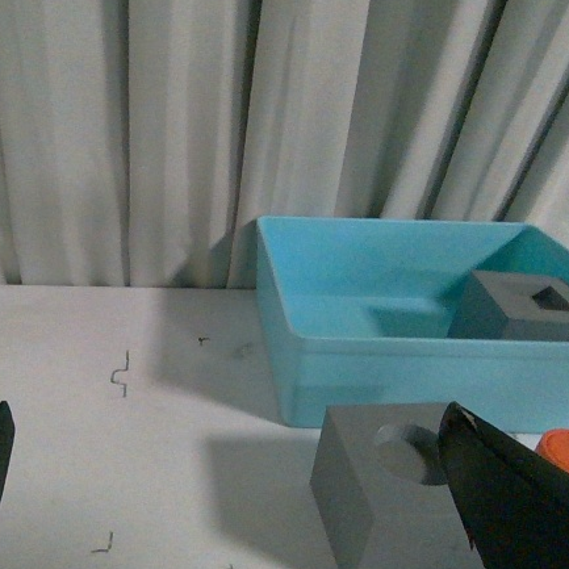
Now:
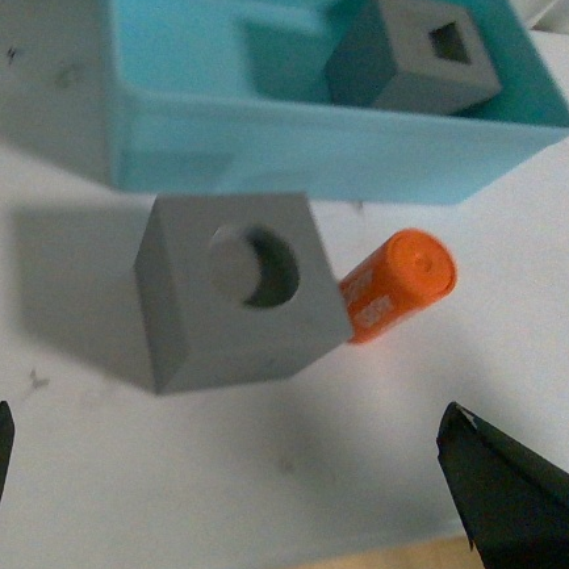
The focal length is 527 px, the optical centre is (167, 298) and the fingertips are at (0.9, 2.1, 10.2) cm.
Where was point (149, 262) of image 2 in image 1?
[324, 462]
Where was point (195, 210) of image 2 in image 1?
[360, 413]
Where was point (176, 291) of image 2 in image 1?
[355, 469]
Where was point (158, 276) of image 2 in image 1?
[335, 468]
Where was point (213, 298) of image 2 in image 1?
[387, 476]
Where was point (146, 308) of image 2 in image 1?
[326, 511]
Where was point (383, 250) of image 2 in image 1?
[539, 447]
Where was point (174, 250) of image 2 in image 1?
[348, 440]
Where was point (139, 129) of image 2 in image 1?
[307, 367]
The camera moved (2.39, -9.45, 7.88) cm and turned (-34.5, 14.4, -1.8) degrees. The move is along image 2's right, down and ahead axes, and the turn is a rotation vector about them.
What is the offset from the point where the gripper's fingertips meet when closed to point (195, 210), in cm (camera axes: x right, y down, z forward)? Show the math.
Same point in image 1: (360, 413)
Lens distortion: small
Corrected for the turn = (360, 413) rotated by (34.5, -14.4, 1.8) degrees = (224, 88)
Shift in y = 88 - 210 = -122 px
Pixels from centre = 88 - 298 = -210 px
Depth = (focal length · move down - pixels from centre · move ahead) / shift = (527 · (-9.45) - (-210) · 7.88) / (-122) = (-4980.15 - (-1654.8)) / (-122) = -3325.35 / (-122) = 27.3 cm
Right of the camera = (x - centre x) · depth / focal length = (195 - 167) · 27.3 / 527 = 1.5 cm
Down from the camera = (y - centre y) · depth / focal length = (210 - 298) · 27.3 / 527 = -4.6 cm
Offset = (right, down, depth) - fingertips = (1.5, -4.6, 27.3) - (0.9, 2.1, 10.2) = (0.6, -6.7, 17.1) cm
Between the fingers? no
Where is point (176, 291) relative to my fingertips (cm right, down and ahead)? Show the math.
Same point in image 1: (355, 469)
Lens distortion: small
Corrected for the turn = (355, 469) rotated by (34.5, -14.4, 1.8) degrees = (211, 143)
Shift in y = 143 - 291 = -148 px
Pixels from centre = 143 - 298 = -155 px
Depth = (focal length · move down - pixels from centre · move ahead) / shift = (527 · (-9.45) - (-155) · 7.88) / (-148) = (-4980.15 - (-1221.4)) / (-148) = -3758.75 / (-148) = 25.4 cm
Right of the camera = (x - centre x) · depth / focal length = (176 - 167) · 25.4 / 527 = 0.4 cm
Down from the camera = (y - centre y) · depth / focal length = (291 - 298) · 25.4 / 527 = -0.3 cm
Offset = (right, down, depth) - fingertips = (0.4, -0.3, 25.4) - (0.9, 2.1, 10.2) = (-0.5, -2.4, 15.2) cm
Between the fingers? no
